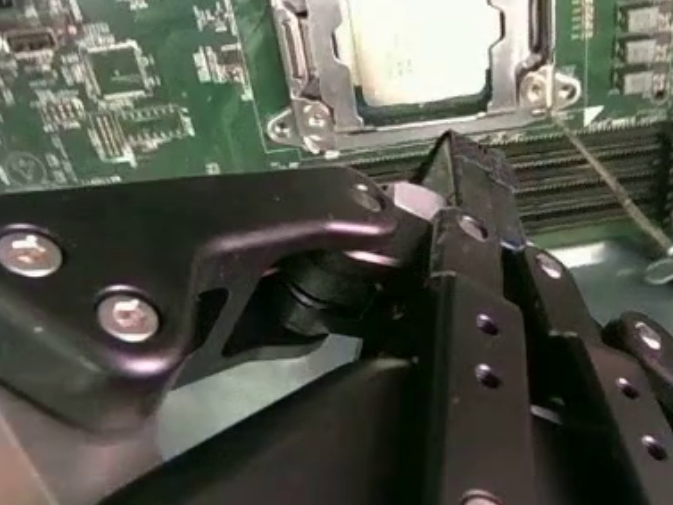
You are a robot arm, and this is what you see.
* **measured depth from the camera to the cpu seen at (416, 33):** 206 millimetres
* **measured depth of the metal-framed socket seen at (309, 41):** 210 millimetres
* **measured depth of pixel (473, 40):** 208 millimetres
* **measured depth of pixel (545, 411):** 97 millimetres
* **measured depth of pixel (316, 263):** 110 millimetres
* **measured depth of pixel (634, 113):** 230 millimetres
